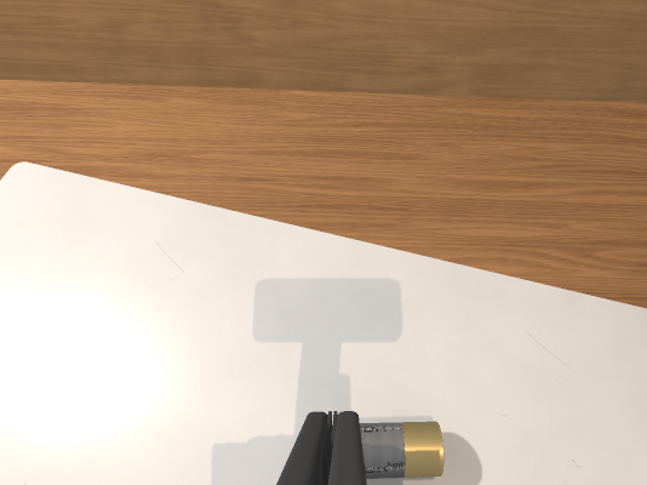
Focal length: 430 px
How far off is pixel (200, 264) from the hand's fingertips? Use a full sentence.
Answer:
Pixel (200, 264) lies roughly 17.4 centimetres from the fingertips.
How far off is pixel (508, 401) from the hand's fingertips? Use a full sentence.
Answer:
Pixel (508, 401) lies roughly 13.7 centimetres from the fingertips.
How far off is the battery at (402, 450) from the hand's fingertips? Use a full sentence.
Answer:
The battery at (402, 450) lies roughly 7.8 centimetres from the fingertips.
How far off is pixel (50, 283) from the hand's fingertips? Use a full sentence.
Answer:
Pixel (50, 283) lies roughly 22.6 centimetres from the fingertips.
